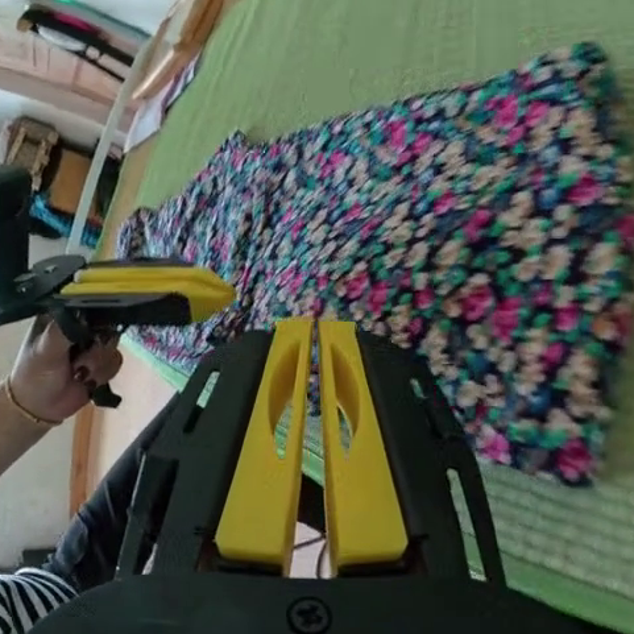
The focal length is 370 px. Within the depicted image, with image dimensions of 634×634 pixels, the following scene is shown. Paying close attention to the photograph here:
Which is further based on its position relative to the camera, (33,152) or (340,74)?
(33,152)

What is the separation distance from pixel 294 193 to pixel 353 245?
13.1 cm

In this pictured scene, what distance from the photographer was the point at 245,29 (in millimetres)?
695

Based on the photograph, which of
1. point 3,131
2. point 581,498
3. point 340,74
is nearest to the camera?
point 581,498

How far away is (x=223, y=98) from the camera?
2.237ft

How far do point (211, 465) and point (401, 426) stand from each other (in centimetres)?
4.3

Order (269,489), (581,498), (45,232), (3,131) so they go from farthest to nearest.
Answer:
(45,232)
(3,131)
(581,498)
(269,489)

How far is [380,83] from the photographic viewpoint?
357 mm

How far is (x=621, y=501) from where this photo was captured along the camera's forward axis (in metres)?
0.133

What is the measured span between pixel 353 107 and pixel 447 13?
0.148 m

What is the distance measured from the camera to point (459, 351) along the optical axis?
0.212m

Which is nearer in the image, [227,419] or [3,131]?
[227,419]

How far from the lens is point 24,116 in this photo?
2020mm

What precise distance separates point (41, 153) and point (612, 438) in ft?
10.738

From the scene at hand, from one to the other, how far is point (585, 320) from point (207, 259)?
1.550ft

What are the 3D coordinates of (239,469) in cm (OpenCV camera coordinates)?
(-1.6, 3.1, 7.2)

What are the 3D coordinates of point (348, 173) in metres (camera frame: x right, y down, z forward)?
(0.029, -0.131, 0.328)

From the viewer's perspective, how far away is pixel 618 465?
0.139 m

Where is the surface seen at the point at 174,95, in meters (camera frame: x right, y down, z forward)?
(-0.420, -0.662, 0.959)

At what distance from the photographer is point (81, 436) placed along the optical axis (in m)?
3.308

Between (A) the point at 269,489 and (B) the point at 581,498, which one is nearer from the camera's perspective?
(A) the point at 269,489

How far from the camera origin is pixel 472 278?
21.4 cm

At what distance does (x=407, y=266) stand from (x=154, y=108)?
1192 mm
